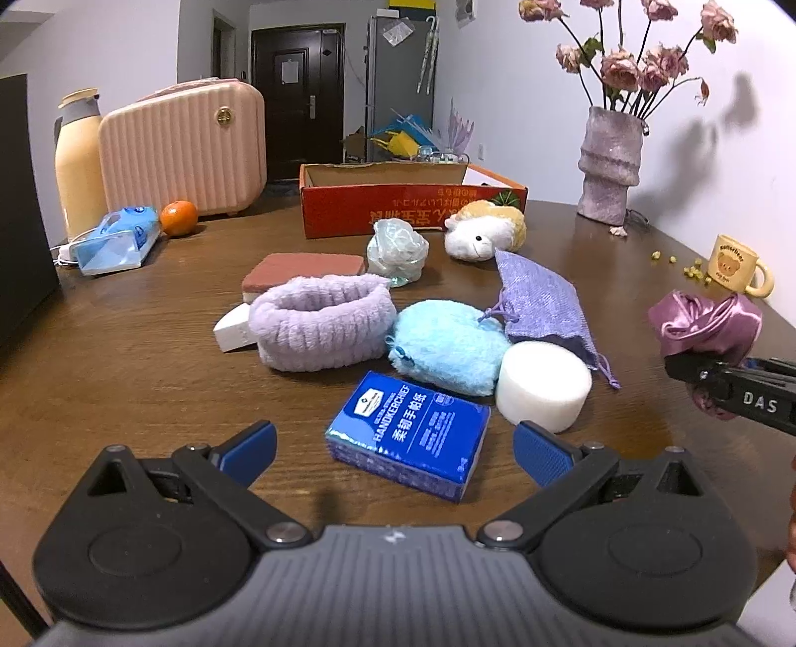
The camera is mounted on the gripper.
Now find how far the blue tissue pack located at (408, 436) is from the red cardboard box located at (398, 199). around 37.2 cm
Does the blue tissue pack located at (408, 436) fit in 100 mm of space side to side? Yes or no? yes
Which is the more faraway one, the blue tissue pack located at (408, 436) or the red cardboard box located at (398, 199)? the red cardboard box
